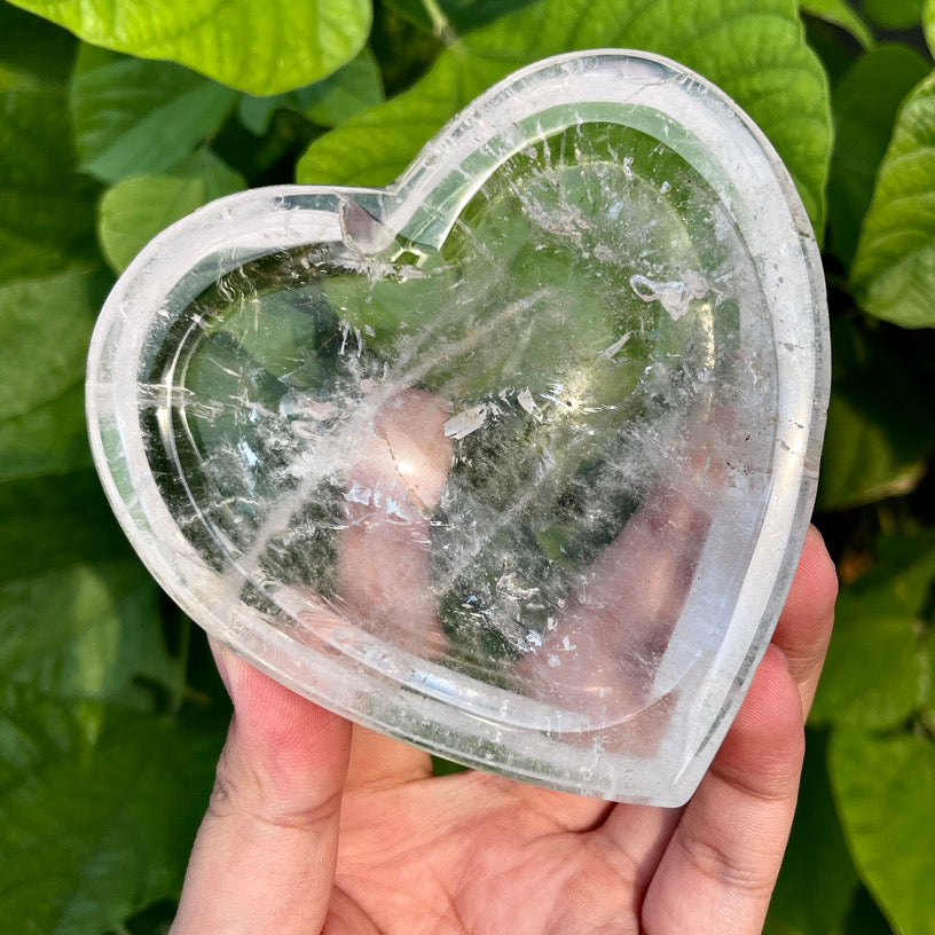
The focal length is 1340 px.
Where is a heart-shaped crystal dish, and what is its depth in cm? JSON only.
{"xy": [489, 429], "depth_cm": 22.9}
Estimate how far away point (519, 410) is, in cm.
22.9
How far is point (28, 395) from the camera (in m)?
0.288
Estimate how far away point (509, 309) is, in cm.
23.0
